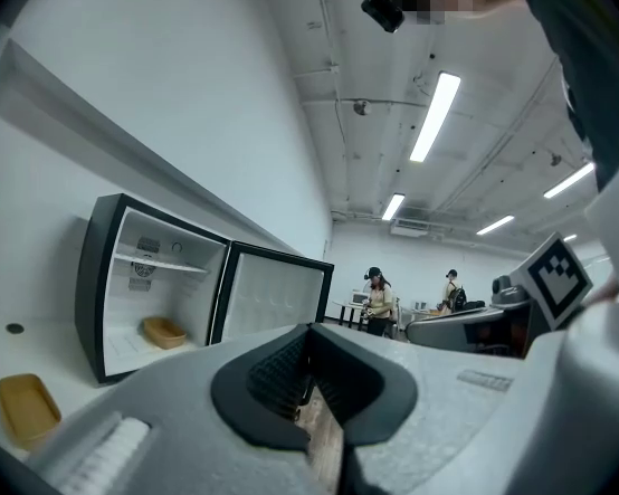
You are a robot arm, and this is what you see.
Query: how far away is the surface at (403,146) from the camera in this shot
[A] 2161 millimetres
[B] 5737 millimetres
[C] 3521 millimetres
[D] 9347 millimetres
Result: A
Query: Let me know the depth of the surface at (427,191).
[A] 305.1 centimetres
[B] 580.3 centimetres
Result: A
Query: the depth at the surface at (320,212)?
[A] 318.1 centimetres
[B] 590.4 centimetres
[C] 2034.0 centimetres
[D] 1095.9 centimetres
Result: A
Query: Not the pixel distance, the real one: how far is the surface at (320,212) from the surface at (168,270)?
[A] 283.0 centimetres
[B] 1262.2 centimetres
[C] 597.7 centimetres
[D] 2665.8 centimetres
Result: A
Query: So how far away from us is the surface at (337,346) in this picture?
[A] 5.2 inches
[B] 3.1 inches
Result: B
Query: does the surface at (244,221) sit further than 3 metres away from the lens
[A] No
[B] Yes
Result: A
